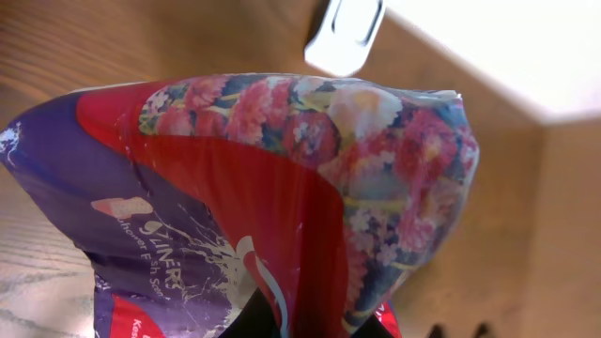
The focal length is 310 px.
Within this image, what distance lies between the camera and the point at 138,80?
0.38 metres

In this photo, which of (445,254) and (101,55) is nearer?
(101,55)

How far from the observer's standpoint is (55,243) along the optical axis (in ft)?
1.12

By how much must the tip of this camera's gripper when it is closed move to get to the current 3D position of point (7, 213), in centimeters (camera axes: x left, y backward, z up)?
(31.5, -22.8, -1.3)

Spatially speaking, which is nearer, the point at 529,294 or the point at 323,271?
the point at 323,271

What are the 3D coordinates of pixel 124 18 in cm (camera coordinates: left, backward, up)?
(22.0, -37.2, 18.7)

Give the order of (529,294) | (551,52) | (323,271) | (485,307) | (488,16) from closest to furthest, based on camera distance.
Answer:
(323,271)
(488,16)
(551,52)
(485,307)
(529,294)

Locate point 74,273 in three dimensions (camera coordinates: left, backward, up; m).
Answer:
(0.266, -0.352, -0.121)

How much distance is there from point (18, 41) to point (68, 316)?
0.31 metres

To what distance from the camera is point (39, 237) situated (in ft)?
1.10

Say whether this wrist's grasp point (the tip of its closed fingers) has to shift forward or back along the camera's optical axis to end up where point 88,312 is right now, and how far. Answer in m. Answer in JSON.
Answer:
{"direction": "forward", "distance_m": 0.263}

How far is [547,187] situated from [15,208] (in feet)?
3.81

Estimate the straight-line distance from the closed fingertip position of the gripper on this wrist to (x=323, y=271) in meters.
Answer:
0.04

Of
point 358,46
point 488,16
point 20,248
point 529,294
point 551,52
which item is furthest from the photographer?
point 529,294

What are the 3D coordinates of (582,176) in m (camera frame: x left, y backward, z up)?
(-0.761, -0.820, -0.019)

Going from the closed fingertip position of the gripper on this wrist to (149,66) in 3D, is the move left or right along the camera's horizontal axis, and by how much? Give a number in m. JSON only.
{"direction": "left", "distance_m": 0.194}

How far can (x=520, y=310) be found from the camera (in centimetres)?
82.2

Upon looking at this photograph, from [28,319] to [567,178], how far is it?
1.17 metres

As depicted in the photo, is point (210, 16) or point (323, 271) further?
point (210, 16)

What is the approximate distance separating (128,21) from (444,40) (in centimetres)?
58.3

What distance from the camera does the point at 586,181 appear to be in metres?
0.82

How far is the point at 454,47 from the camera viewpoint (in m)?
0.65

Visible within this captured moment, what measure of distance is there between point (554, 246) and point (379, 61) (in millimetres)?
800

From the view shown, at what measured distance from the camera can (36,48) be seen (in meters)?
0.33

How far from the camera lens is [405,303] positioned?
0.61 m

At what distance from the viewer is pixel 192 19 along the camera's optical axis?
0.41 m

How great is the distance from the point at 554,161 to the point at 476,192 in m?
0.35
